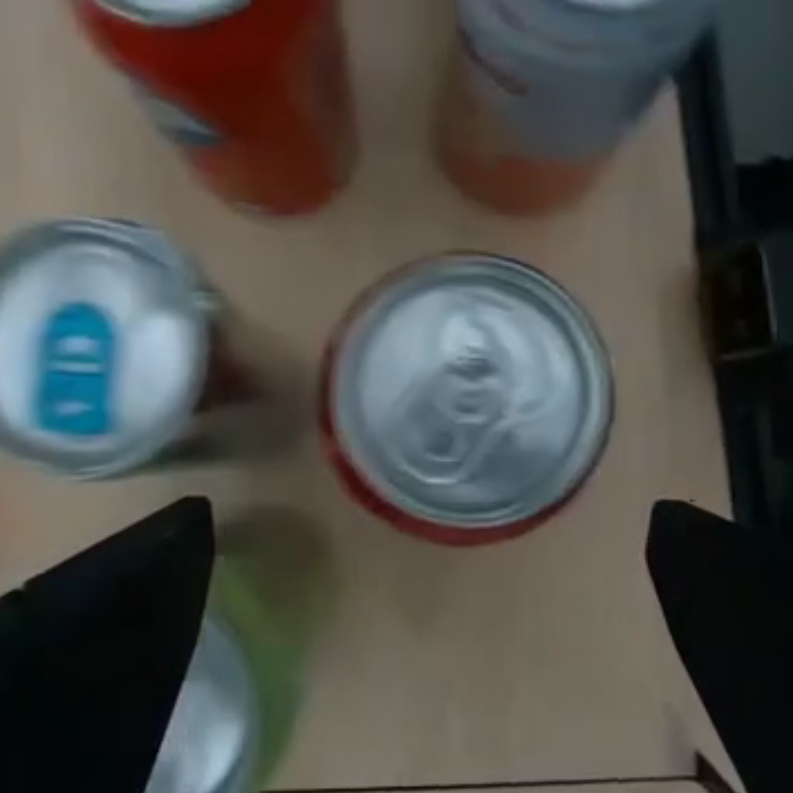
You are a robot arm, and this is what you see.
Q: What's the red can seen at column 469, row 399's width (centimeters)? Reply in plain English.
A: The real width of the red can seen at column 469, row 399 is roughly 5.9 cm.
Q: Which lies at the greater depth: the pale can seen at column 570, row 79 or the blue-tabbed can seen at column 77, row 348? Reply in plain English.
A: Out of the pale can seen at column 570, row 79 and the blue-tabbed can seen at column 77, row 348, the one further from the camera is the pale can.
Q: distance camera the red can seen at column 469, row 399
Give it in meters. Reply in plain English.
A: The depth of the red can seen at column 469, row 399 is 0.149 m.
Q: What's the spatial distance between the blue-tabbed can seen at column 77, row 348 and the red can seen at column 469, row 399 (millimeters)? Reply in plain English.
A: Straight-line distance, the blue-tabbed can seen at column 77, row 348 to the red can seen at column 469, row 399: 78 mm.
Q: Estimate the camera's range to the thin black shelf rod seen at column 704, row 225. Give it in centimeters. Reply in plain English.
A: The z-distance from the camera to the thin black shelf rod seen at column 704, row 225 is 31.1 cm.
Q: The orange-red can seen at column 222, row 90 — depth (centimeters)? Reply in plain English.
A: The distance between the lens and the orange-red can seen at column 222, row 90 is 17.3 cm.
